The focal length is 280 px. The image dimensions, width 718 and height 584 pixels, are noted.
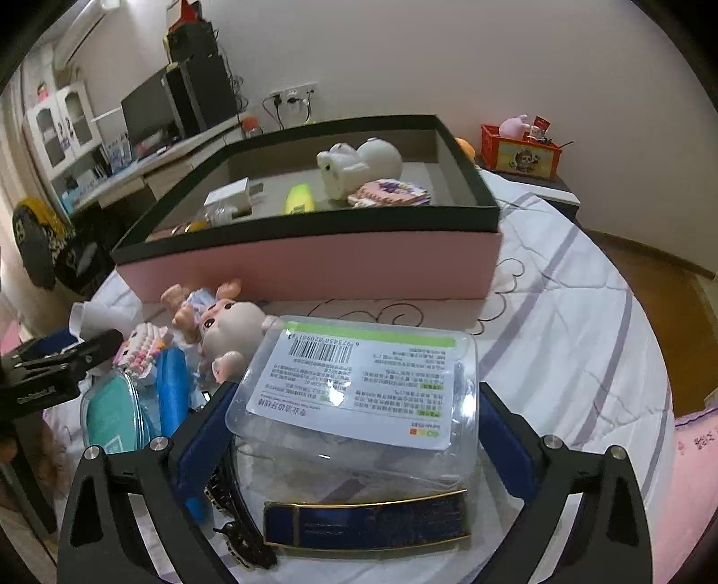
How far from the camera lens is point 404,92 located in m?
0.919

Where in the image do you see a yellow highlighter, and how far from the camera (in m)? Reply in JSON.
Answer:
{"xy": [300, 197], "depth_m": 0.218}

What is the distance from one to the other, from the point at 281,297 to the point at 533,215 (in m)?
0.216

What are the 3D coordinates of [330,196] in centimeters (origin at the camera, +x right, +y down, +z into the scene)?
(-2.0, -9.7, 22.7)

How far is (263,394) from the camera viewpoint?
9.4 cm

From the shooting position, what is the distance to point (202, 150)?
851 millimetres

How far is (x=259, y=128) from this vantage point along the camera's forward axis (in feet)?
3.571

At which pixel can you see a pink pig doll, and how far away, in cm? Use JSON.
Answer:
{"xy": [224, 323], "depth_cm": 12.4}

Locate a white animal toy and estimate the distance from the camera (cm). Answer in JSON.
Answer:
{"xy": [359, 166], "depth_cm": 19.6}

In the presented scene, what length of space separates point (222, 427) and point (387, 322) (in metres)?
0.098

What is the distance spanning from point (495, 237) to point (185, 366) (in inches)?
7.17

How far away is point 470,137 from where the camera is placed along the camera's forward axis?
39.71 inches

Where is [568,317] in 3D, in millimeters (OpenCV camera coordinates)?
(128, 6, 128)

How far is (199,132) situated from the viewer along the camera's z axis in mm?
877

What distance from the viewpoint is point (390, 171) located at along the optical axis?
207mm

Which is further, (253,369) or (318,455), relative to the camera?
(253,369)

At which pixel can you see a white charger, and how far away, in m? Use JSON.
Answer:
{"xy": [233, 193], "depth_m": 0.248}

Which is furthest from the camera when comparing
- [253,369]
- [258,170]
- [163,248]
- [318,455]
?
[258,170]

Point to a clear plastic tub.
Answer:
(359,404)

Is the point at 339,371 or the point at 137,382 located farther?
the point at 137,382

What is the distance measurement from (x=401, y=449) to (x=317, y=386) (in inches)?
1.42

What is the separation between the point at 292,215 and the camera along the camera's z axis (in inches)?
4.96

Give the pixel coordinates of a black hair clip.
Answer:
(238, 534)
